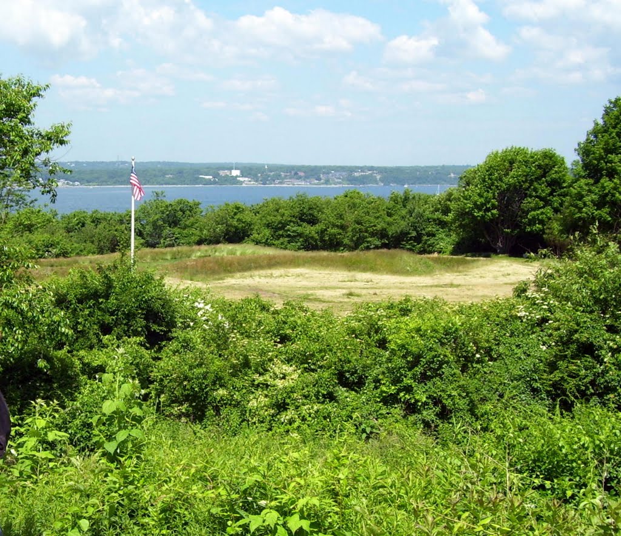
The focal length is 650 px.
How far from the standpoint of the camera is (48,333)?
9484 mm

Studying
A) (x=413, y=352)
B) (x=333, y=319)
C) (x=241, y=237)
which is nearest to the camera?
(x=413, y=352)

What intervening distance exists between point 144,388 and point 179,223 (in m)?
67.0

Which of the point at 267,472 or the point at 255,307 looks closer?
the point at 267,472

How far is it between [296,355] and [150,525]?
19.9ft

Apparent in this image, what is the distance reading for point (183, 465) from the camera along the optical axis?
552 cm

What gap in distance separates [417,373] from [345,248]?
168 ft

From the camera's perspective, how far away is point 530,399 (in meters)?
9.71

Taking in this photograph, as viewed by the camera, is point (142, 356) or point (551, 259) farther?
point (551, 259)

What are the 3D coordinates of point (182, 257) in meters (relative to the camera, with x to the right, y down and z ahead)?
(-8.23, -0.68, 41.62)

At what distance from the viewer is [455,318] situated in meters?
11.0

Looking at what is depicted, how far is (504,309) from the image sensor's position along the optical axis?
1251 cm

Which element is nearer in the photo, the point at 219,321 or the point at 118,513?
the point at 118,513

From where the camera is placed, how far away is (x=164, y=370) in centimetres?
998

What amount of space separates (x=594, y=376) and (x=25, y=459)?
803cm

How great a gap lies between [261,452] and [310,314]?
21.5 feet

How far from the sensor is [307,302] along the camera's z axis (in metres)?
20.9

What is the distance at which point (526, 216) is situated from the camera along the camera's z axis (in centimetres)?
4822

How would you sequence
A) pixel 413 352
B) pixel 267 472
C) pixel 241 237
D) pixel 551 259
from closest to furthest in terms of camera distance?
1. pixel 267 472
2. pixel 413 352
3. pixel 551 259
4. pixel 241 237

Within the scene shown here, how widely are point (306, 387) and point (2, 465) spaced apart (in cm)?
469

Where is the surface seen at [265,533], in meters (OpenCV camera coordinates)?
(-0.31, 1.84, 4.47)

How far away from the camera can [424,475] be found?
5012mm

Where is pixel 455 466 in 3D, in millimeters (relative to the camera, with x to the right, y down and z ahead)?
(1293, 1775, 5770)
